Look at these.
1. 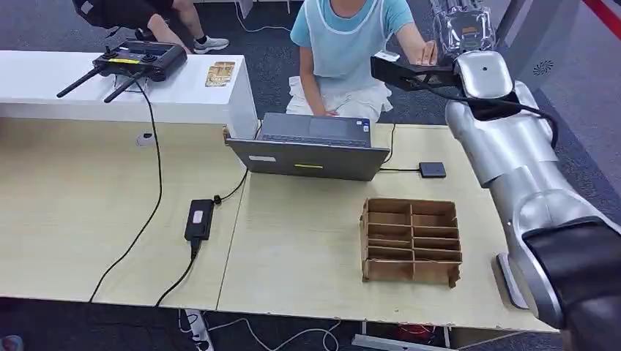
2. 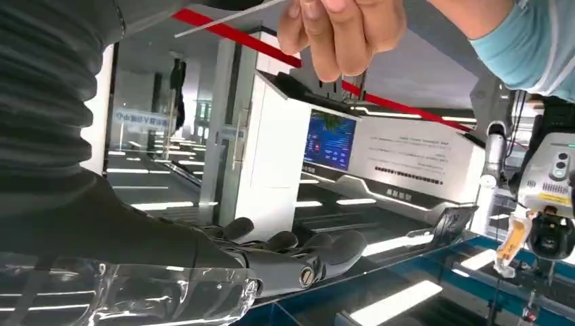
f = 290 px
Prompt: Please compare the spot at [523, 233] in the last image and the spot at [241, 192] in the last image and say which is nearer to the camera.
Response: spot at [523, 233] in the last image

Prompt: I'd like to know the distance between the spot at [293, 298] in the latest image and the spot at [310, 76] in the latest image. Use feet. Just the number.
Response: 6.1

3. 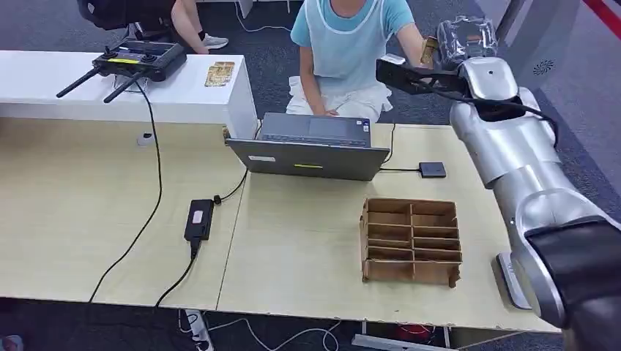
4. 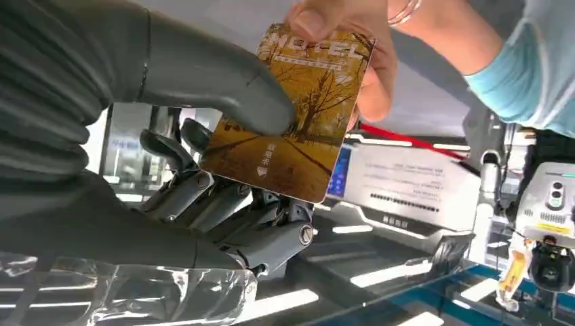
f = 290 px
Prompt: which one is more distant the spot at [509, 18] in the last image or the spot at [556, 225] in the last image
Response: spot at [509, 18] in the last image

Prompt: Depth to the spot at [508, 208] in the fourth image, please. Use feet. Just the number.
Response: 5.0

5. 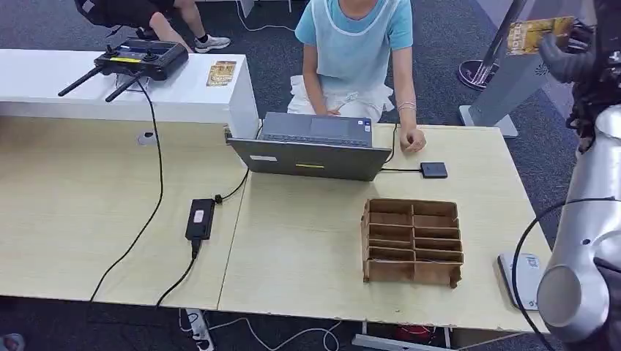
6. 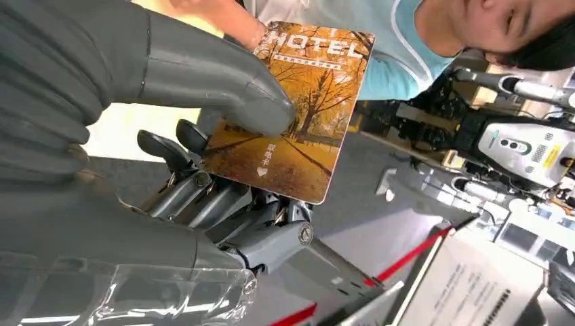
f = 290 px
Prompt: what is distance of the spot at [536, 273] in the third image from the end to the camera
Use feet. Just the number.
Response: 4.9

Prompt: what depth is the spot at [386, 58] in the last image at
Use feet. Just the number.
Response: 2.3

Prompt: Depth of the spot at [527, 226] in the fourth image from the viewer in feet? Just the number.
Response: 4.7

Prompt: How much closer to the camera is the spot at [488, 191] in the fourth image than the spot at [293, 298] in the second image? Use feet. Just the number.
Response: 2.6

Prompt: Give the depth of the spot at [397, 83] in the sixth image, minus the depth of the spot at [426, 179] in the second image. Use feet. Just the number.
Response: -20.3

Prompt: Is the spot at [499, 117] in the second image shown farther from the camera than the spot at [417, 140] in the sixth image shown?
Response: no

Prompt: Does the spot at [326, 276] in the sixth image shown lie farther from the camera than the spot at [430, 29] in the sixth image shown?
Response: yes

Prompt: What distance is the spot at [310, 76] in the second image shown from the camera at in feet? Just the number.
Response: 4.2

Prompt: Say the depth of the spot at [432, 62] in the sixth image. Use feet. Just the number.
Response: 2.2

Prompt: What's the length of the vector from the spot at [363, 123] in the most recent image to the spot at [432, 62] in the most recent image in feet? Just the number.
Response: 6.0

